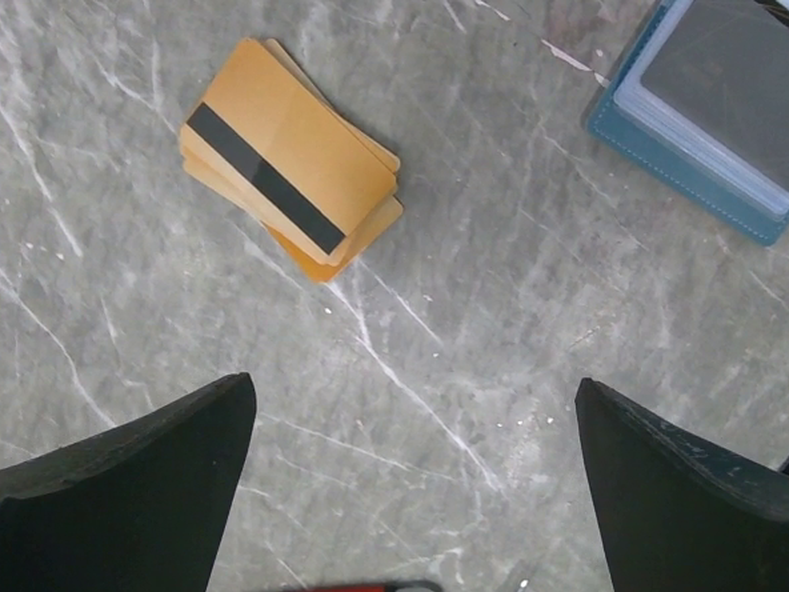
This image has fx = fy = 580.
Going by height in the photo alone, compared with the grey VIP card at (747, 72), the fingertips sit lower.
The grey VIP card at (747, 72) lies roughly 7.9 inches from the fingertips.
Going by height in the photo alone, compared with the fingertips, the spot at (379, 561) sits lower.
